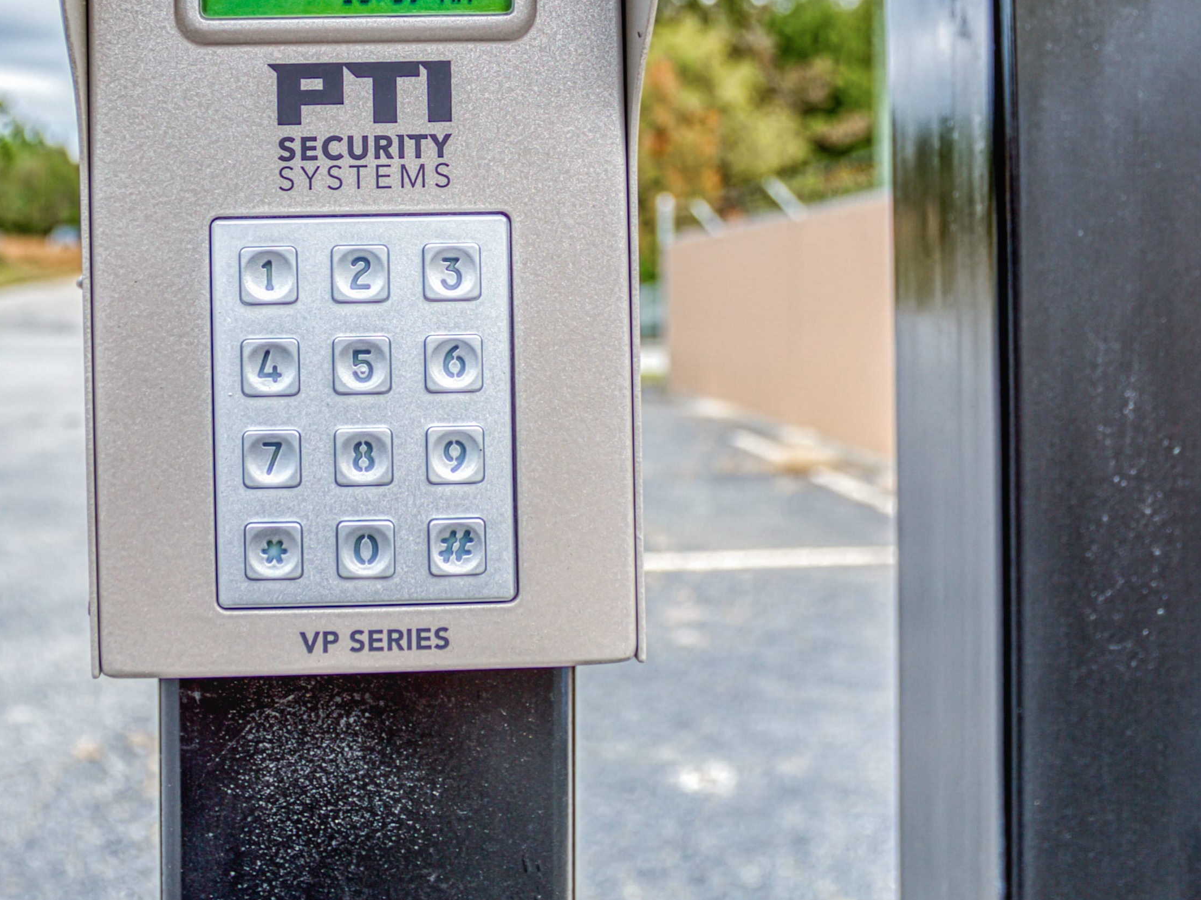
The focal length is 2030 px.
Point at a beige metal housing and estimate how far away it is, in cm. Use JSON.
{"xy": [247, 166], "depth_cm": 50.5}
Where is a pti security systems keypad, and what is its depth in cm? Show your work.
Position in the image: (363, 412)
Edge pixels: (355, 217), (371, 602)
Size in the image = √((371 − 355)² + (602 − 217)²) = 385 px
Actual size ≈ 9.5 cm
Depth = focal length × actual size ÷ size in the image = 2030 × 9.5 ÷ 385 = 50.1 cm
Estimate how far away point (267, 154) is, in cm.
50.5
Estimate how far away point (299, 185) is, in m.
0.505
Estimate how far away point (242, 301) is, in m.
0.500
